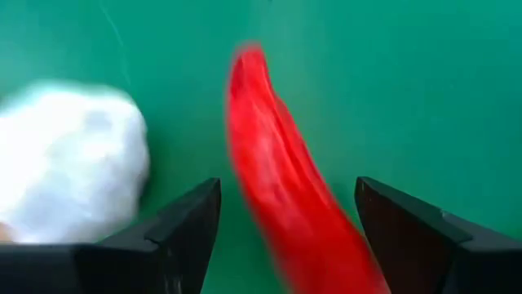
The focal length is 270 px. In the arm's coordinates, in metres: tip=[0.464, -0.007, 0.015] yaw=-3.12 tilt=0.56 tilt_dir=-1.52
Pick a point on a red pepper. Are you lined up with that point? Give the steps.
Red pepper: pixel (280, 203)
Going straight down, the gripper lands at: (285, 192)
Gap right in the image ~ -0.002 m
Gap up in the image ~ -0.004 m
Image right, in the arm's axes = (cos(yaw), sin(yaw)) = (cos(-3.12), sin(-3.12)) = (-1.000, -0.022)
Image up, in the arm's axes = (-sin(yaw), cos(yaw)) = (0.022, -1.000)
Move = gap right * image right + gap up * image up = -0.002 * (-1.000, -0.022) + (-0.004) * (0.022, -1.000) = (0.002, 0.004) m
New position = tip + move = (0.464, -0.007) + (0.002, 0.004) = (0.466, -0.003) m
Length of the move = sqrt(0.002**2 + 0.004**2) = 0.004 m
Lined up (within 0.02 m)? 0.004 < 0.02, so yes
